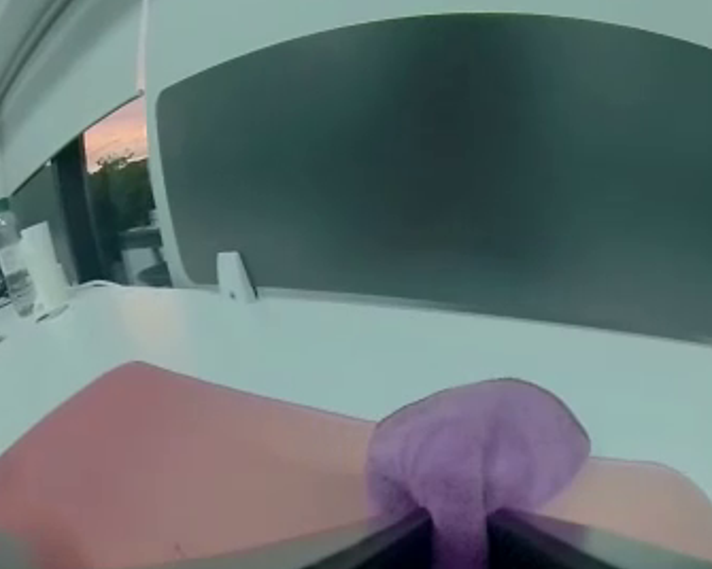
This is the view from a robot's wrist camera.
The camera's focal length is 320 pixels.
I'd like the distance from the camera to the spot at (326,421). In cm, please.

Around 17.9 centimetres.

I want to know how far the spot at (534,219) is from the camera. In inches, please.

Around 8.8 inches.

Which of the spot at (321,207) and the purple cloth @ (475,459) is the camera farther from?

The spot at (321,207).

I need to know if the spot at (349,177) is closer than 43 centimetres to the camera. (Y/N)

Y.

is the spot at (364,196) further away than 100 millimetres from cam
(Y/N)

Y.

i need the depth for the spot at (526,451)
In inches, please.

Around 3.5 inches.

